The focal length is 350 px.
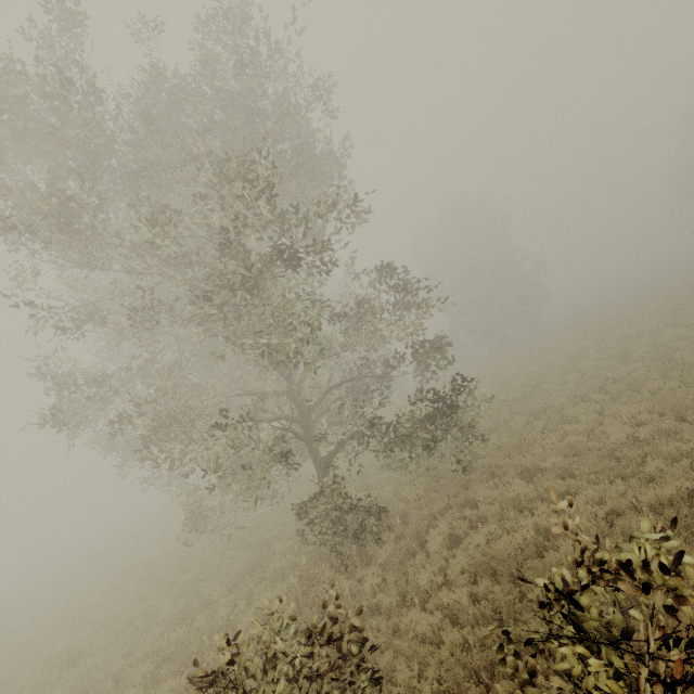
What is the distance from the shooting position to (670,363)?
41.8 feet

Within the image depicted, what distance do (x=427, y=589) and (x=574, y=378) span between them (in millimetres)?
12893

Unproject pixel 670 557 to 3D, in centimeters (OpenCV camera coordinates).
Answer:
(253, 165, 271)

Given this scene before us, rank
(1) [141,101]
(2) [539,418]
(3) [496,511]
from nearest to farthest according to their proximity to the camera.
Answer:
1. (3) [496,511]
2. (1) [141,101]
3. (2) [539,418]

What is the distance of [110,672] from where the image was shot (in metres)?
10.4

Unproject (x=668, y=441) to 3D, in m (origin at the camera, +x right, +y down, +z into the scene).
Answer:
(7.51, 2.22, 8.10)

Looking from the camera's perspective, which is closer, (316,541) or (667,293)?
(316,541)

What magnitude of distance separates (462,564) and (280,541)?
27.7 feet

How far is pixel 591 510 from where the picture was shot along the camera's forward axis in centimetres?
716

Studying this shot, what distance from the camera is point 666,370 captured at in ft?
41.7

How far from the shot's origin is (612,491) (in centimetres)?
766

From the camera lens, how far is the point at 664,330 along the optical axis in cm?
1722

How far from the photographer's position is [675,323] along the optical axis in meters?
18.3

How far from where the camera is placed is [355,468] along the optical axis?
18188 mm

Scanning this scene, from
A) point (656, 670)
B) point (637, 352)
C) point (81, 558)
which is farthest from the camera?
point (81, 558)

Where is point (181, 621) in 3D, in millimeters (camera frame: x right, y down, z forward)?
(-5123, 8516, 10750)

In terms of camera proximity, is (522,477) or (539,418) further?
(539,418)

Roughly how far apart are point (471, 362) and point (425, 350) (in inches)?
1065

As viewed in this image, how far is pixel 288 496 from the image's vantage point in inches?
763
